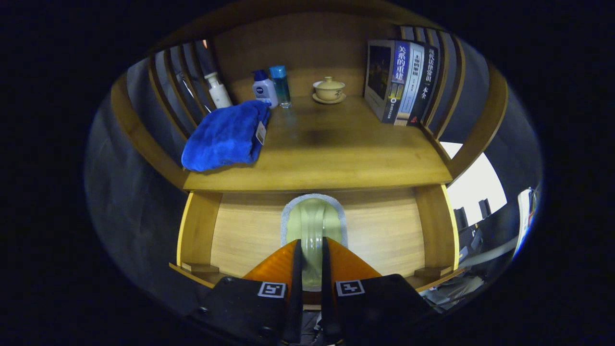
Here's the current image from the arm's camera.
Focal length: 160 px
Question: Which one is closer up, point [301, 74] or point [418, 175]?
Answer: point [418, 175]

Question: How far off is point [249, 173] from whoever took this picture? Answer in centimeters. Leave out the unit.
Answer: 26.5

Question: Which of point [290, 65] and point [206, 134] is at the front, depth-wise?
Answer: point [206, 134]

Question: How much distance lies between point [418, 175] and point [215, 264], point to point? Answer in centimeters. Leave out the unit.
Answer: 49.1

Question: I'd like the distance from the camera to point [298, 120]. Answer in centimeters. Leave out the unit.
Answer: 34.8

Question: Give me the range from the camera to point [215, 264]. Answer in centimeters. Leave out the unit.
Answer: 27.9

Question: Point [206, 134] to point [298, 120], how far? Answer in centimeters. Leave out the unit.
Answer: 21.3

